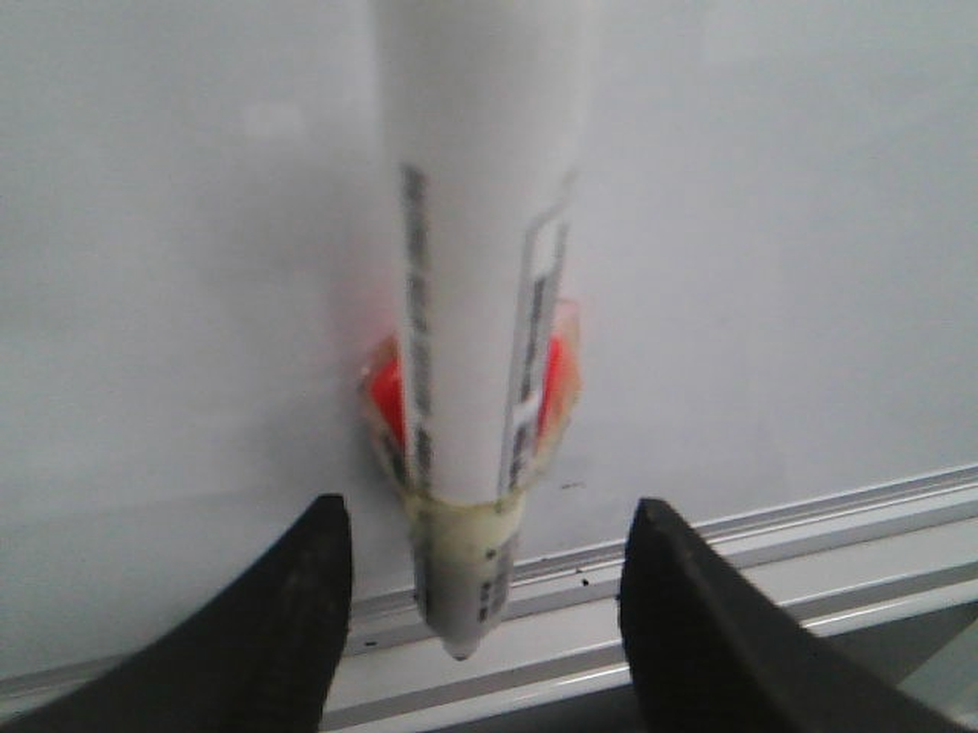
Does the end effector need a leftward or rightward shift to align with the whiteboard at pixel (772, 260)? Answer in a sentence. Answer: For the whiteboard at pixel (772, 260), it's right.
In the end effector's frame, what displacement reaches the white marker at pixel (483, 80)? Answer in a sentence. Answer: The move is 0.1 cm to the left, 7.0 cm up and 4.6 cm back.
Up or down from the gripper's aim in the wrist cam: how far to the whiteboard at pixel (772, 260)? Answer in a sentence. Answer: Moving 4.4 cm up aligns it.
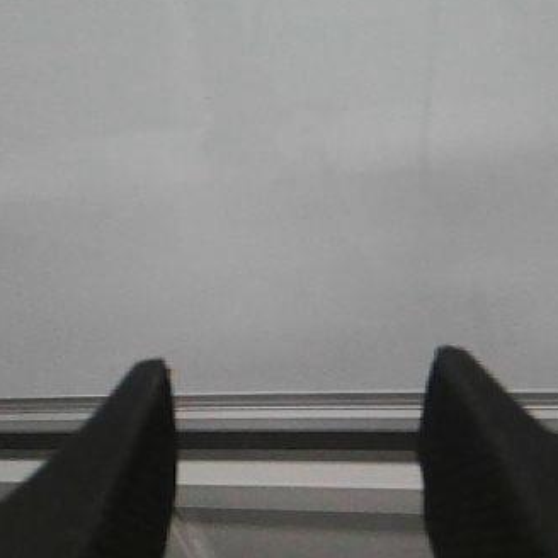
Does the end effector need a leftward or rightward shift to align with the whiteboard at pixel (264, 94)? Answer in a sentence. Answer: For the whiteboard at pixel (264, 94), it's left.
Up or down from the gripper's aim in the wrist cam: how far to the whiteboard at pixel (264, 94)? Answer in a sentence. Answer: Moving 0.1 cm up aligns it.
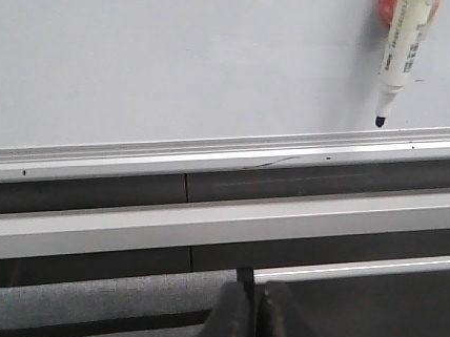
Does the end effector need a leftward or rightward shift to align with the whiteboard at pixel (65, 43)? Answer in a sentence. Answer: For the whiteboard at pixel (65, 43), it's left.
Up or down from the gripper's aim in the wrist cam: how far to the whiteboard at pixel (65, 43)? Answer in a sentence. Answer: Moving 4.2 cm up aligns it.
